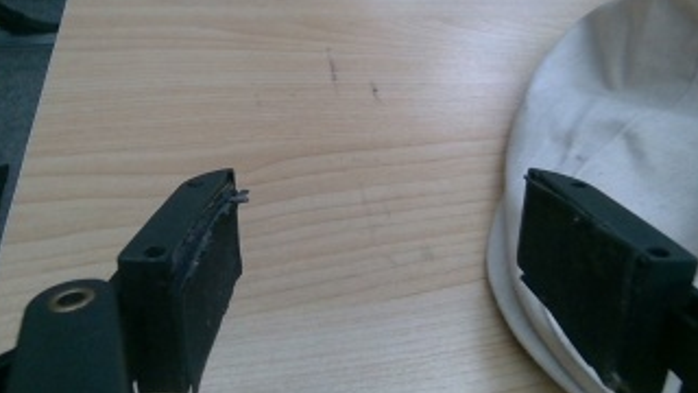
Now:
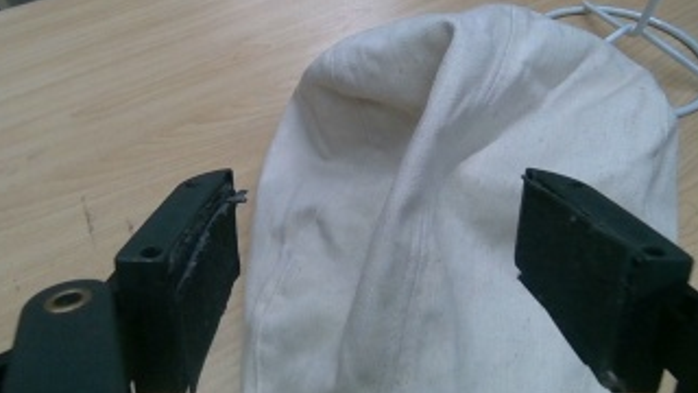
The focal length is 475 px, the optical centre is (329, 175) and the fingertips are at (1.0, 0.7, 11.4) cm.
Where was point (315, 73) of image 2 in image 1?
out of view
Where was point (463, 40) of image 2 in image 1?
out of view
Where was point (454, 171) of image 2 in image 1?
out of view
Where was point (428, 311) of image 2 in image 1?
out of view
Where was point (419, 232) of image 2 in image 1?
out of view
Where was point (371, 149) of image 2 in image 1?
[694, 87]
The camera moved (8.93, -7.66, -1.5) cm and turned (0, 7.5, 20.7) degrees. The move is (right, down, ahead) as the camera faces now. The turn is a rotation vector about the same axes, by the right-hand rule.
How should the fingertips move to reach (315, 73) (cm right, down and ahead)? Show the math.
Same point in image 1: out of view, so can't triangulate
Depth ≈ 23.3 cm
Right of the camera = (x - centre x) · depth / focal length = (315 - 329) · 23.3 / 475 = -0.7 cm
Down from the camera = (y - centre y) · depth / focal length = (73 - 175) · 23.3 / 475 = -5.0 cm
From the fingertips = (right, down, depth) - fingertips = (-0.7, -5.0, 23.3) - (1.0, 0.7, 11.4) = (-1.7, -5.7, 11.9) cm
Would the fingertips close on that exact spot? no
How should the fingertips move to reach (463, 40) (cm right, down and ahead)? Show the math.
Same point in image 1: out of view, so can't triangulate
Depth ≈ 18.4 cm
Right of the camera = (x - centre x) · depth / focal length = (463 - 329) · 18.4 / 475 = 5.2 cm
Down from the camera = (y - centre y) · depth / focal length = (40 - 175) · 18.4 / 475 = -5.2 cm
From the fingertips = (right, down, depth) - fingertips = (5.2, -5.2, 18.4) - (1.0, 0.7, 11.4) = (4.2, -5.9, 7.0) cm
Would the fingertips close on that exact spot? no
